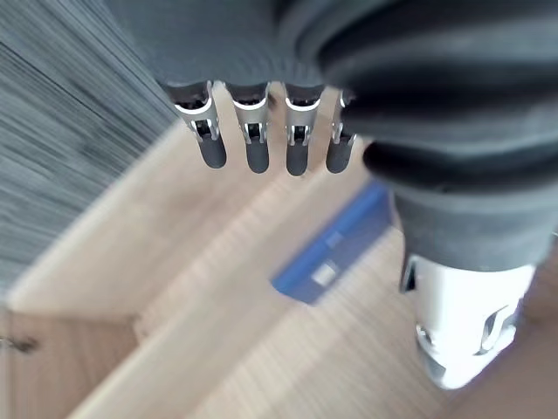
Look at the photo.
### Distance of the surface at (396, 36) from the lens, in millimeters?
Approximately 75 mm.

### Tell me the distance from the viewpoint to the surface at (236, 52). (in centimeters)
Approximately 10.4 cm.

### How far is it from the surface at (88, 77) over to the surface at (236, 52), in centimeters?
Approximately 63.0 cm.

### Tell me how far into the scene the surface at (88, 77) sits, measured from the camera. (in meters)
Approximately 0.566 m.

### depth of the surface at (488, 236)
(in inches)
Approximately 4.5 in.

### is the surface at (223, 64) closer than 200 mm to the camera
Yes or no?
Yes.

